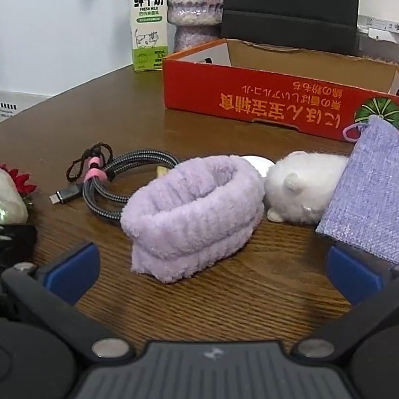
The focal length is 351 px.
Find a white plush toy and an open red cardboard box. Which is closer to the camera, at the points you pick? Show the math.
White plush toy: at (304, 184), depth ≈ 23.5 cm
Open red cardboard box: at (284, 101), depth ≈ 40.6 cm
Comparison: 23.5 < 40.6
Answer: white plush toy
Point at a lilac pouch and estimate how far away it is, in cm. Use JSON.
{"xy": [393, 196], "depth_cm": 19.6}
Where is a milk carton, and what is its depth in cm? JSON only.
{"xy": [147, 15], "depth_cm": 63.0}
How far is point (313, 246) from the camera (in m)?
0.239
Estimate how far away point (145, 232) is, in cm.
18.3
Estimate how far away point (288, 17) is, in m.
0.578
